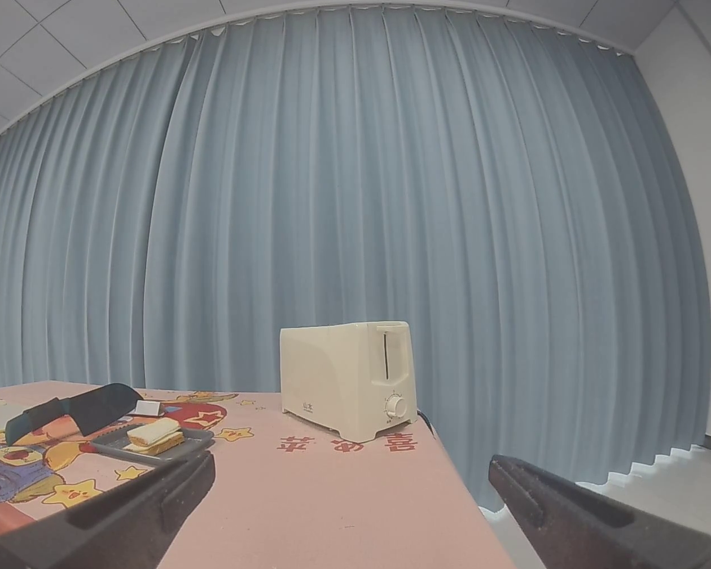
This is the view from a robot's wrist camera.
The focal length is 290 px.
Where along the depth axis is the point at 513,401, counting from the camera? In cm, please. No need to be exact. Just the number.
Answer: 112
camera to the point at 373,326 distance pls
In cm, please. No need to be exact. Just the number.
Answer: 39
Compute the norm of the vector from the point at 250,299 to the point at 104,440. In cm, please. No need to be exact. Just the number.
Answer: 96
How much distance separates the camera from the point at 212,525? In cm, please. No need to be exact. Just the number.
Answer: 17
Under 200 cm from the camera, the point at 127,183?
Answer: yes
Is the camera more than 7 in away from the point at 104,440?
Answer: yes
